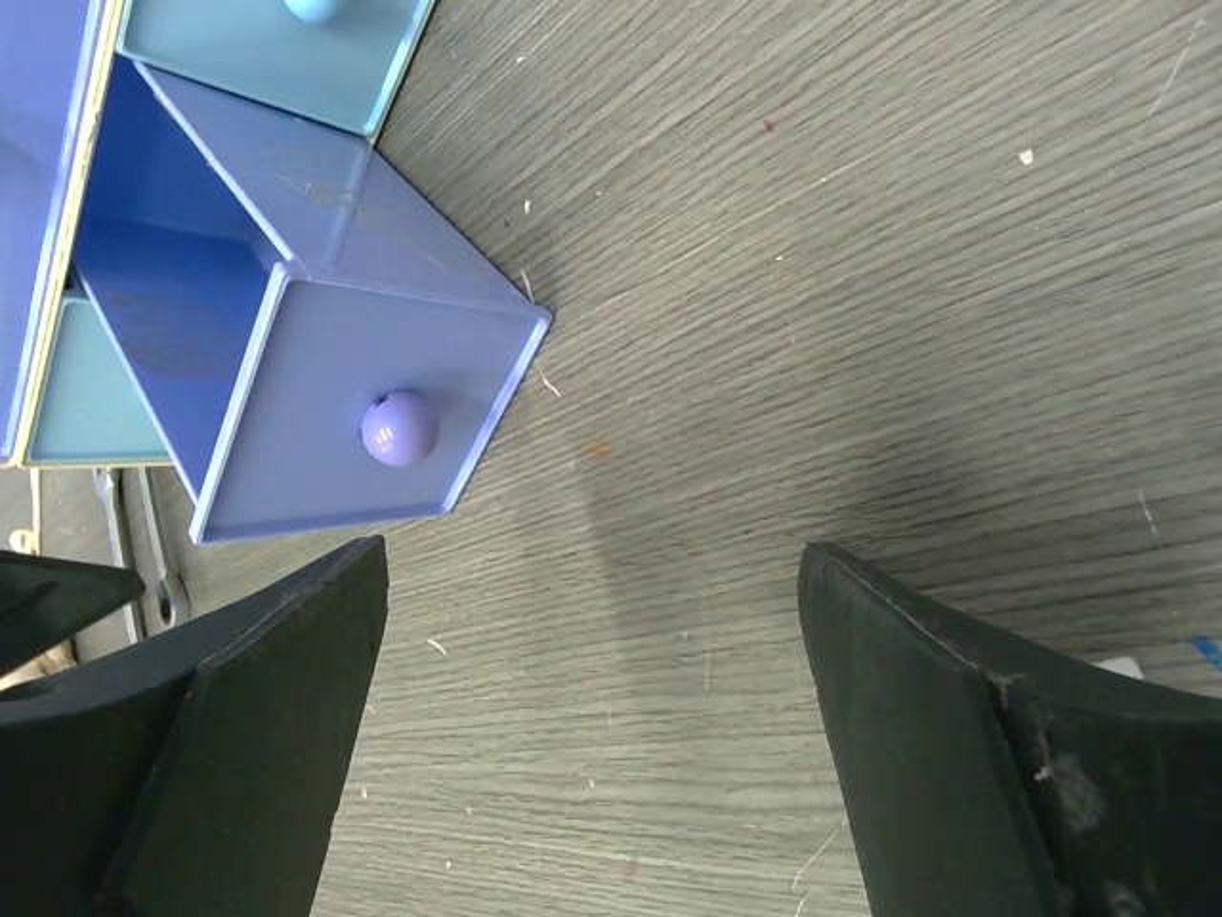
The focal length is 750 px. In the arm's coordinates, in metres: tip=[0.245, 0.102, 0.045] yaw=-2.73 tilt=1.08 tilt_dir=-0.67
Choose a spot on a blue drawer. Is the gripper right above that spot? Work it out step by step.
Blue drawer: pixel (277, 287)
Where the gripper would land: (690, 545)
Gap right in the image ≈ -0.041 m
Gap up in the image ≈ 0.053 m
Image right, in the arm's axes = (cos(yaw), sin(yaw)) = (cos(-2.73), sin(-2.73)) = (-0.916, -0.400)
Image up, in the arm's axes = (-sin(yaw), cos(yaw)) = (0.400, -0.916)
Move = gap right · image right + gap up · image up = -0.041 · (-0.916, -0.400) + 0.053 · (0.400, -0.916) = (0.059, -0.032) m
Target = tip + move = (0.245, 0.102) + (0.059, -0.032) = (0.304, 0.070) m
Distance to move = √(0.059² + (-0.032)²) = 0.067 m
Lined up (within 0.02 m)? 0.067 ≥ 0.02, so no
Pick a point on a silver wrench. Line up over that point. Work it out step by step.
Silver wrench: pixel (172, 593)
Where the gripper would land: (690, 545)
Gap right in the image ≈ -0.308 m
Gap up in the image ≈ -0.040 m
Image right, in the arm's axes = (cos(yaw), sin(yaw)) = (cos(-2.73), sin(-2.73)) = (-0.916, -0.400)
Image up, in the arm's axes = (-sin(yaw), cos(yaw)) = (0.400, -0.916)
Move = gap right · image right + gap up · image up = -0.308 · (-0.916, -0.400) + (-0.040) · (0.400, -0.916) = (0.266, 0.160) m
Target = tip + move = (0.245, 0.102) + (0.266, 0.160) = (0.511, 0.262) m
Distance to move = √(0.266² + 0.160²) = 0.310 m
Lined up already (within 0.02 m)? 0.310 ≥ 0.02, so no
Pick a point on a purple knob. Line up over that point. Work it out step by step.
Purple knob: pixel (401, 428)
Where the gripper would land: (690, 545)
Gap right in the image ≈ -0.054 m
Gap up in the image ≈ 0.028 m
Image right, in the arm's axes = (cos(yaw), sin(yaw)) = (cos(-2.73), sin(-2.73)) = (-0.916, -0.400)
Image up, in the arm's axes = (-sin(yaw), cos(yaw)) = (0.400, -0.916)
Move = gap right · image right + gap up · image up = -0.054 · (-0.916, -0.400) + 0.028 · (0.400, -0.916) = (0.061, -0.004) m
Target = tip + move = (0.245, 0.102) + (0.061, -0.004) = (0.306, 0.098) m
Distance to move = √(0.061² + (-0.004)²) = 0.061 m
Lined up already (within 0.02 m)? 0.061 ≥ 0.02, so no
